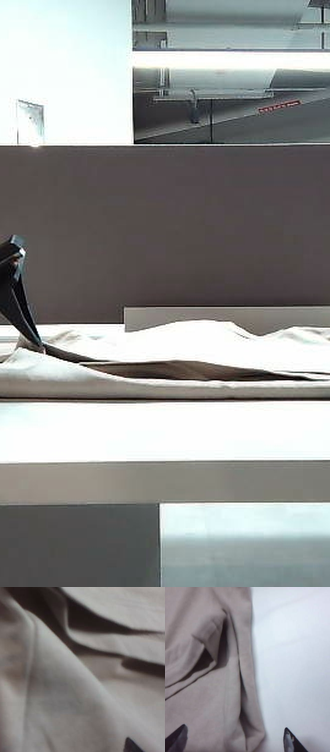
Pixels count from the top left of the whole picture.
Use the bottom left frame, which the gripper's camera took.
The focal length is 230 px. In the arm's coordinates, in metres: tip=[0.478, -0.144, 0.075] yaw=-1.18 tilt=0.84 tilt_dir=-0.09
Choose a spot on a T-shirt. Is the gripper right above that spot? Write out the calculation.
T-shirt: at (57, 698)
Spot straight below the gripper: (17, 738)
Gap right in the image: about 0.019 m
Gap up in the image: about 0.019 m
Image right, in the arm's axes = (cos(yaw), sin(yaw)) = (cos(-1.18), sin(-1.18)) = (0.381, -0.925)
Image up, in the arm's axes = (-sin(yaw), cos(yaw)) = (0.925, 0.381)
Move = gap right * image right + gap up * image up = 0.019 * (0.381, -0.925) + 0.019 * (0.925, 0.381) = (0.025, -0.010) m
Target = tip + move = (0.478, -0.144) + (0.025, -0.010) = (0.503, -0.154) m
Length of the move = sqrt(0.025^2 + (-0.010)^2) = 0.027 m
Lined up (within 0.02 m)? 0.027 >= 0.02, so no
